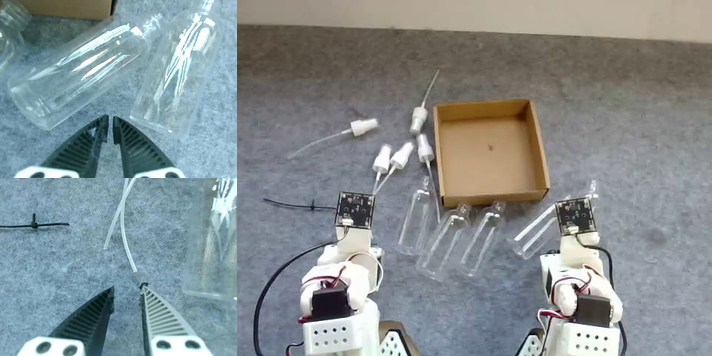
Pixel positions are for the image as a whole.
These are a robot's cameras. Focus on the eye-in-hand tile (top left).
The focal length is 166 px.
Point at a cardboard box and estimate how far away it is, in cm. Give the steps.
Pixel: (63, 7)
Edges: (28, 10), (114, 10)
Apparent size = 114 - 28 = 86 px
True size ≈ 6.7 cm
Depth = focal length * true size / apparent size = 166 * 6.7 / 86 = 12.9 cm
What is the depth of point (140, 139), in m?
0.101
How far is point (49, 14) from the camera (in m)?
0.136
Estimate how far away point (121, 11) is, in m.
0.145
